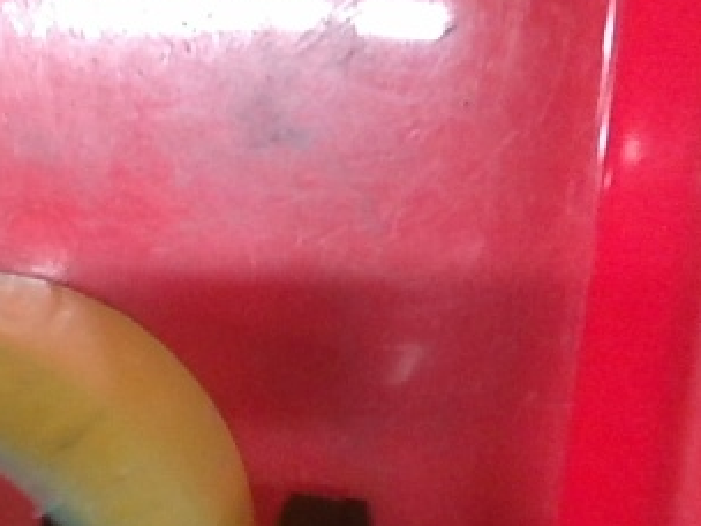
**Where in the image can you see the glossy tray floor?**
x=208, y=8

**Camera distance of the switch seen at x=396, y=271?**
not visible

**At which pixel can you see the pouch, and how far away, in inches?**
no pouch in view

